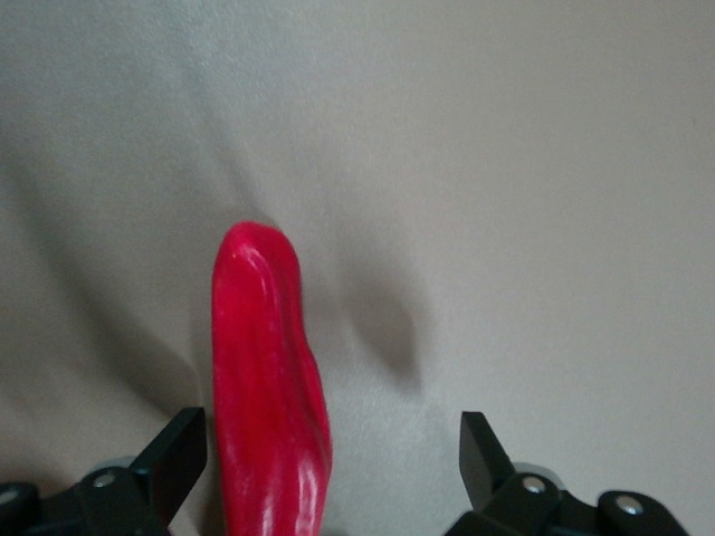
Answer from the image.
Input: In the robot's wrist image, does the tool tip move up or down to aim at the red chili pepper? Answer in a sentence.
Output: Seen from the hand camera, aiming at the red chili pepper calls for a shift up.
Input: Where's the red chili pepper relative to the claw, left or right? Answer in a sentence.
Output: To grasp the red chili pepper, the jaws have to slide left.
